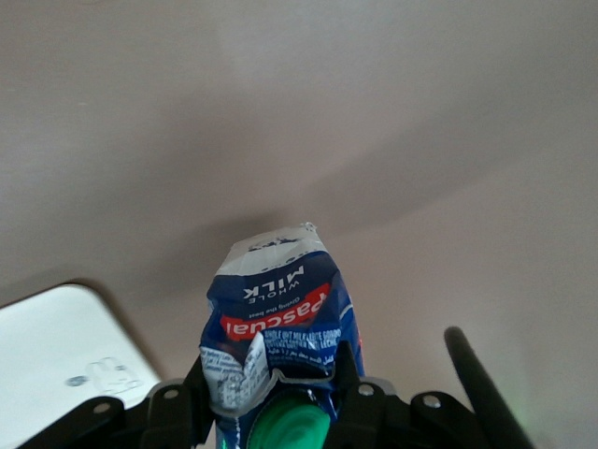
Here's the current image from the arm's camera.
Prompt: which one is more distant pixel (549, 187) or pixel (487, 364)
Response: pixel (487, 364)

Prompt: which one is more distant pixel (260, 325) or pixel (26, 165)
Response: pixel (26, 165)

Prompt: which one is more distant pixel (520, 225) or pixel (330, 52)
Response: pixel (520, 225)

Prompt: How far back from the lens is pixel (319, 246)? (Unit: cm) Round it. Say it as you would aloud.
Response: twenty-three centimetres

